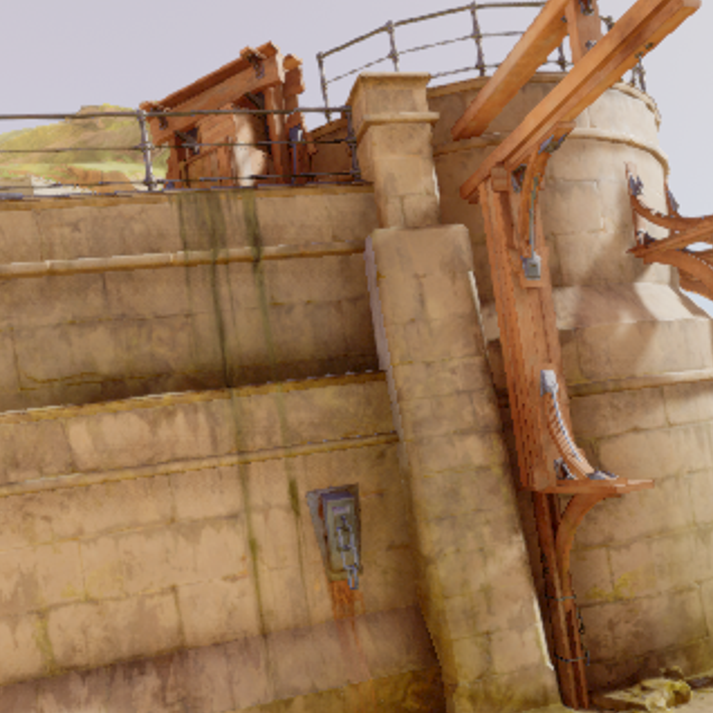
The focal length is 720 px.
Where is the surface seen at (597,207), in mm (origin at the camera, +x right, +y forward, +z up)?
(2857, 8811, 1708)

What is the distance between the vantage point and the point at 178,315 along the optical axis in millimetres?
7495

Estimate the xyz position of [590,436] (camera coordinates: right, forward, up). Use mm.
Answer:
(2564, 7816, -904)

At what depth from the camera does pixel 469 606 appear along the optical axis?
6.90m

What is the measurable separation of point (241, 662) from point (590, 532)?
12.9 feet

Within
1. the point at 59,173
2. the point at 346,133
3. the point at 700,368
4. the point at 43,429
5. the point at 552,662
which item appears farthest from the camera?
the point at 59,173

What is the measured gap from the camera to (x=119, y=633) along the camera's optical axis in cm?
661

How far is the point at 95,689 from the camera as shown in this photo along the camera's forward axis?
6354 millimetres

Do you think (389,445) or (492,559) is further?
(389,445)

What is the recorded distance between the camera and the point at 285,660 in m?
6.75

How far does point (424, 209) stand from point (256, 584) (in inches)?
174

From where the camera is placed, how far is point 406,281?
25.4ft

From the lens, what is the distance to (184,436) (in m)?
7.10

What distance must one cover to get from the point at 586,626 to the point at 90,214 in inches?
266

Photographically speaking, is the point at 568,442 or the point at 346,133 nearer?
the point at 568,442

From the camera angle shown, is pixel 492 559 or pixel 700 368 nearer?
pixel 492 559

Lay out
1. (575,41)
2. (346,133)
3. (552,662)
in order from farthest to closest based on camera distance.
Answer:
1. (346,133)
2. (552,662)
3. (575,41)

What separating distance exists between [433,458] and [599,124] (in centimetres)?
471

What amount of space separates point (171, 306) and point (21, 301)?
1.43m

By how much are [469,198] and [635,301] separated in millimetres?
2268

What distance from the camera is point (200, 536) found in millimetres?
6954

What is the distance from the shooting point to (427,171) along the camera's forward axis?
27.0 ft

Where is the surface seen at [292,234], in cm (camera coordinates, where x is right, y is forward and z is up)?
(-69, 794, 127)
